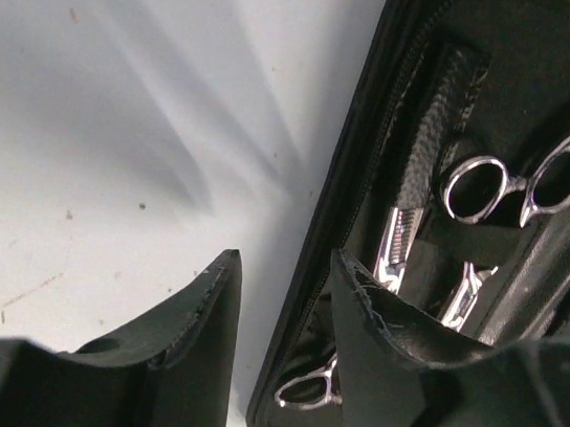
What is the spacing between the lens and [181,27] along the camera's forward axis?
12.7 centimetres

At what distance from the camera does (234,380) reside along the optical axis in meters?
0.208

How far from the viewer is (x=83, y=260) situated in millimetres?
164

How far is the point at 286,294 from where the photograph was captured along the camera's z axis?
185 millimetres

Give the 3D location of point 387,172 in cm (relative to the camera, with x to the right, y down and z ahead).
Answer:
(3.5, -1.4, 15.3)

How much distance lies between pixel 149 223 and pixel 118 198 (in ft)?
0.045

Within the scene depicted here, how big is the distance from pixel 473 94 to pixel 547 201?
53 millimetres

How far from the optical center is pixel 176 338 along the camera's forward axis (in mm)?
75

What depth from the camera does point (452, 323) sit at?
0.618 feet

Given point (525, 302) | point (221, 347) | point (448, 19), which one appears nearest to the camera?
point (221, 347)

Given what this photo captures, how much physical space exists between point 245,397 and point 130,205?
0.113 metres

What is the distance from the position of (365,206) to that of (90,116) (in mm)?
94

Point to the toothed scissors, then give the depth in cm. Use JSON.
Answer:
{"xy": [397, 243], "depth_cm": 16.5}

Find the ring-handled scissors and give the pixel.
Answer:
(517,180)

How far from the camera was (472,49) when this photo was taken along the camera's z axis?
13.3 cm

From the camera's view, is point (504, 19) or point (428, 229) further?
point (428, 229)

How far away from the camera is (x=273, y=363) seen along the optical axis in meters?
0.193

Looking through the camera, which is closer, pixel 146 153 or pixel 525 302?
pixel 146 153

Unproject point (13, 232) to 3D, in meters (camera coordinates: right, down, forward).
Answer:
(-0.093, 0.007, 0.154)
